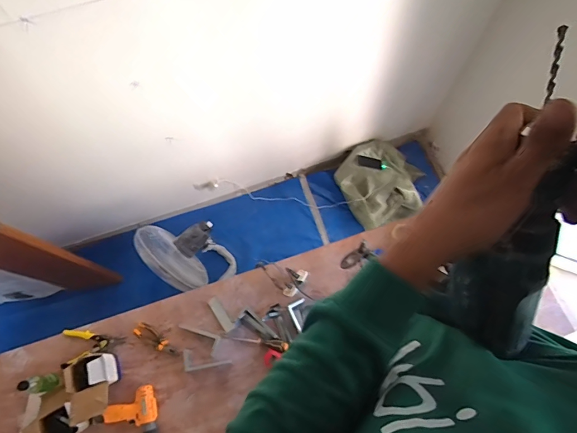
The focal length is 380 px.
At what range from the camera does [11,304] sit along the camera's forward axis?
198.7 centimetres

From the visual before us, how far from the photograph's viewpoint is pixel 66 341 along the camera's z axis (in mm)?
1363

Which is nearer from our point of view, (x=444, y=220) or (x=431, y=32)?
(x=444, y=220)

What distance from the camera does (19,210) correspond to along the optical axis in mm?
1639

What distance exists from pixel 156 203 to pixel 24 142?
0.699 m

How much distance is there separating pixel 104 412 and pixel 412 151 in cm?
196.6

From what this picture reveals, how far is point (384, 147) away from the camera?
82.73 inches

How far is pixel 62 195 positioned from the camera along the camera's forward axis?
169.0 cm

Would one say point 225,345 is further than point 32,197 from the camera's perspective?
No

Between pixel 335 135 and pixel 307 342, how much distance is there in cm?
185.9

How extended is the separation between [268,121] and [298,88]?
8.85 inches

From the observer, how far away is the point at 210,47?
4.946 ft

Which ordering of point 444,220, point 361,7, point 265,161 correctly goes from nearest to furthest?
point 444,220 < point 361,7 < point 265,161

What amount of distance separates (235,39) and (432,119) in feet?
3.718

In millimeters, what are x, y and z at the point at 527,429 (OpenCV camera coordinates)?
(143, 128, 228)

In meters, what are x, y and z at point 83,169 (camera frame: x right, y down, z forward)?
(-0.866, -0.197, 1.615)

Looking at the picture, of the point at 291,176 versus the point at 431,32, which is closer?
the point at 431,32

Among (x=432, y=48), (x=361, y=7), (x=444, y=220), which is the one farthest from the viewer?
(x=432, y=48)

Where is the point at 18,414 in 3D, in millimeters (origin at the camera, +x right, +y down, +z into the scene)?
(-900, 661, 1271)

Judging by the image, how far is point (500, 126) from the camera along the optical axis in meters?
0.298

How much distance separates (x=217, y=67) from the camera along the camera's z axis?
157.0 cm

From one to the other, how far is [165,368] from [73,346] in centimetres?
34.0

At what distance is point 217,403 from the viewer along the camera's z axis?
1.329 meters
